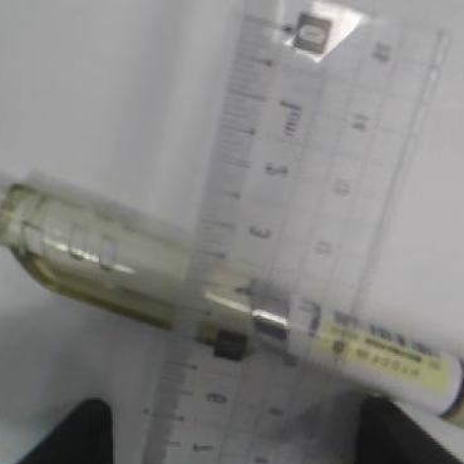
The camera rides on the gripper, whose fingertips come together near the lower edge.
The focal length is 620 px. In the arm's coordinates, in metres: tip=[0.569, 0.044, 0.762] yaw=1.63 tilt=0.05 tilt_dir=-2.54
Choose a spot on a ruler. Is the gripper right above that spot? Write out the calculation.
Ruler: at (331, 80)
Where the gripper would land: (234, 443)
Offset right in the image ≈ 0.015 m
Offset up in the image ≈ 0.067 m
Image right, in the arm's axes = (cos(yaw), sin(yaw)) = (cos(1.63), sin(1.63)) = (-0.059, 0.998)
Image up, in the arm's axes = (-sin(yaw), cos(yaw)) = (-0.998, -0.059)
Move = offset right × image right + offset up × image up = 0.015 × (-0.059, 0.998) + 0.067 × (-0.998, -0.059) = (-0.068, 0.011) m
New position = tip + move = (0.569, 0.044) + (-0.068, 0.011) = (0.501, 0.055) m
Length of the move = √((-0.068)² + 0.011²) = 0.069 m
Lined up (within 0.02 m)? 0.069 ≥ 0.02, so no
